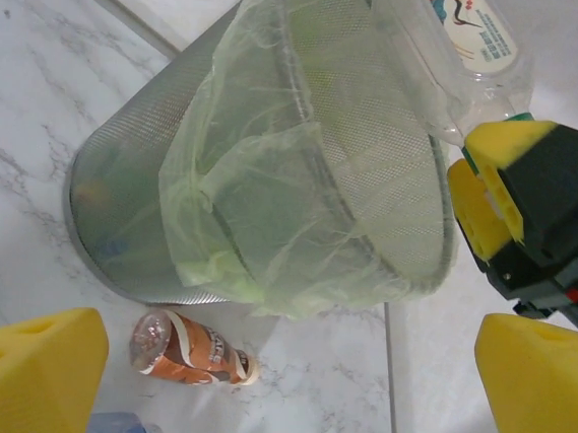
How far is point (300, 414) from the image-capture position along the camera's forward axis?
55.9 cm

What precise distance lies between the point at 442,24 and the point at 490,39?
27 millimetres

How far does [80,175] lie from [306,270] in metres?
0.247

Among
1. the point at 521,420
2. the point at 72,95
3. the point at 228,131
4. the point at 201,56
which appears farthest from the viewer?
the point at 72,95

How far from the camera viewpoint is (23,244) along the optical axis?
33.5 centimetres

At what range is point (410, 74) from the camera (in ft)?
0.768

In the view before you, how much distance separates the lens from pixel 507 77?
208 mm

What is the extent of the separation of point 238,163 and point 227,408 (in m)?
0.376

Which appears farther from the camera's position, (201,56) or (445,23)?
(201,56)

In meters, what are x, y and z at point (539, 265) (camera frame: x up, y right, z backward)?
(-0.023, 0.119, -0.188)

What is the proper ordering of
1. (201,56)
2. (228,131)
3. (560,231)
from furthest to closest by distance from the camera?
(201,56) > (228,131) > (560,231)

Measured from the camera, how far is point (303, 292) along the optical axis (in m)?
0.229

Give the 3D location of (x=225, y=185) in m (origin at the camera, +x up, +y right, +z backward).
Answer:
(0.015, -0.030, -0.189)

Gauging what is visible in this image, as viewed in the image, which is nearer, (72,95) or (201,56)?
(201,56)

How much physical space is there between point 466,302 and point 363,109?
1.853 ft

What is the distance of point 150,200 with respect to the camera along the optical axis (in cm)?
28.4

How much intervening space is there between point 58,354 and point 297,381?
1.765ft

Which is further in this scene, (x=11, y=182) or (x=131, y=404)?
(x=131, y=404)

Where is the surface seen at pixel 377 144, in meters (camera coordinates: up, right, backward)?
(0.077, 0.094, -0.422)

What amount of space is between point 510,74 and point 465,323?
0.697 metres

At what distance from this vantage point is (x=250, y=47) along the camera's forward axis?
7.72 inches

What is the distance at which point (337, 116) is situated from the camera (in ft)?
1.416

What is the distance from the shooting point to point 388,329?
33.66 inches
